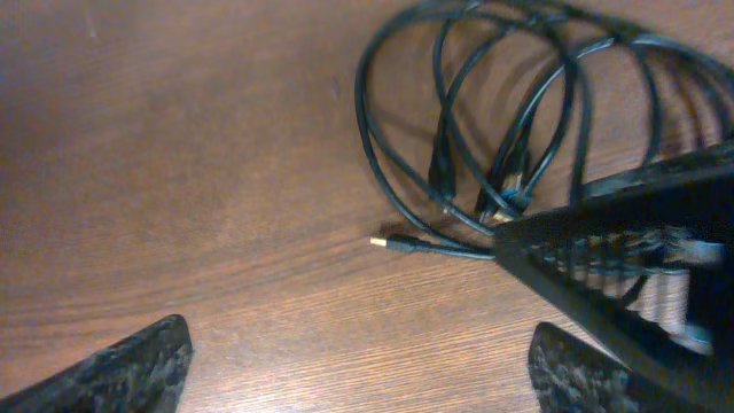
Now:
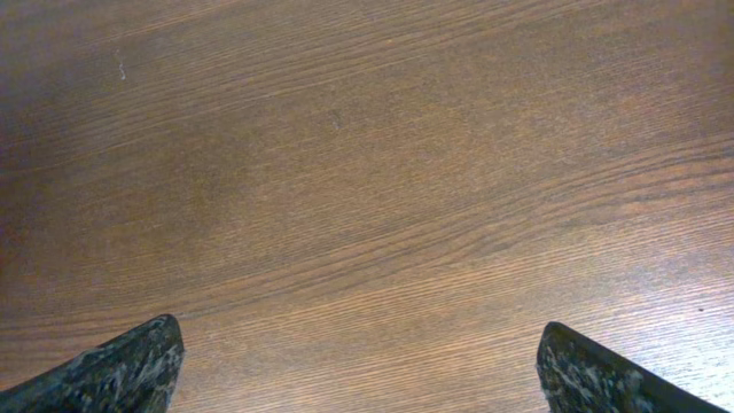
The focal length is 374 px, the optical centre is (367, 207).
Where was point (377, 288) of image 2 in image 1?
[379, 275]
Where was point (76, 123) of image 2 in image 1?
[45, 90]
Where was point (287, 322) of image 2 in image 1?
[281, 311]
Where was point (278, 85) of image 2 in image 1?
[268, 47]
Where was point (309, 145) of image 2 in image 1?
[303, 116]
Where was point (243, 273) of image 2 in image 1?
[233, 258]
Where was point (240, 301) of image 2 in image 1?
[230, 287]
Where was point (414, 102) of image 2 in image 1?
[422, 67]
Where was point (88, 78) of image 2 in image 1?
[56, 39]
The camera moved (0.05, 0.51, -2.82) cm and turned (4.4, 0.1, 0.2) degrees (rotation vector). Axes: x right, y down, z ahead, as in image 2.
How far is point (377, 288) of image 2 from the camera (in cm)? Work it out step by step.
In image 1: (379, 275)
Lens distortion: small
Corrected for the turn = (379, 275) rotated by (-4.4, -0.1, -0.2) degrees = (379, 305)
Parallax in y = 305 - 288 = 17 px
Pixels from centre = 305 - 207 = 98 px
Depth = (focal length * move down - pixels from centre * move ahead) / parallax = (374 * 0.51 - 98 * (-2.82)) / 17 = (190.74 - (-276.36)) / 17 = 467.1 / 17 = 27.5 cm
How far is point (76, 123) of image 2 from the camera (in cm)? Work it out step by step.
In image 1: (45, 90)
Lens distortion: small
Corrected for the turn = (45, 90) rotated by (-4.4, -0.1, -0.2) degrees = (50, 122)
Parallax in x = 50 - 76 = -26 px
Pixels from centre = 50 - 367 = -317 px
Depth = (focal length * move right - pixels from centre * move ahead) / parallax = (374 * 0.05 - (-317) * (-2.82)) / (-26) = (18.7 - 893.94) / (-26) = -875.24 / (-26) = 33.7 cm
